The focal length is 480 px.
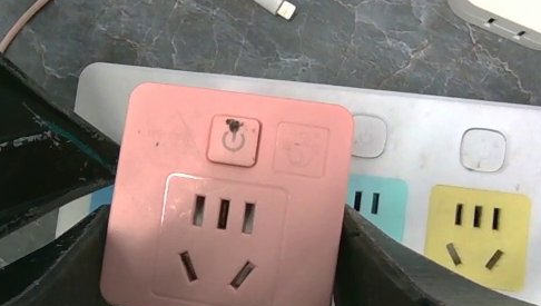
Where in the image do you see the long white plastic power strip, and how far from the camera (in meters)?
(528,153), 0.177 meters

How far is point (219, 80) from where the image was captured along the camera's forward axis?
185 millimetres

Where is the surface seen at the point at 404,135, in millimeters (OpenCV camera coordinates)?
(48, -6, 179)

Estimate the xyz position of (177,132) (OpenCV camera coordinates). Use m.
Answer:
(-0.024, -0.005, 0.123)

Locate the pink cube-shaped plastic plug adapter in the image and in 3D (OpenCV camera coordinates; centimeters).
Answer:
[227, 208], at (-1.1, 1.4, 12.1)

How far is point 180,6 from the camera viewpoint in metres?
0.219

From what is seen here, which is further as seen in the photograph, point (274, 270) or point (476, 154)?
point (476, 154)

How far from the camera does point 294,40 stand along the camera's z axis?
21.5 centimetres

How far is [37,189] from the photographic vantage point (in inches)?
5.80

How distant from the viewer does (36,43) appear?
0.221 meters

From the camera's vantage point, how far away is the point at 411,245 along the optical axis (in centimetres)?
17.6

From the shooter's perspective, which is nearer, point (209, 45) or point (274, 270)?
point (274, 270)

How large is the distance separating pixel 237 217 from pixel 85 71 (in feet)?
0.357

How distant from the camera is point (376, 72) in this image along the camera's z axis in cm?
21.2

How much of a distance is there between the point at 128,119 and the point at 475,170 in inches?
4.85

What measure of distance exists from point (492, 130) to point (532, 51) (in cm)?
5.6

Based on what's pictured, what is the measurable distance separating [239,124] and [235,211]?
0.073 ft

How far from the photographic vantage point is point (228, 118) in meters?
0.123

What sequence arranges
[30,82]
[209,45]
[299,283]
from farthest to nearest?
[209,45]
[30,82]
[299,283]
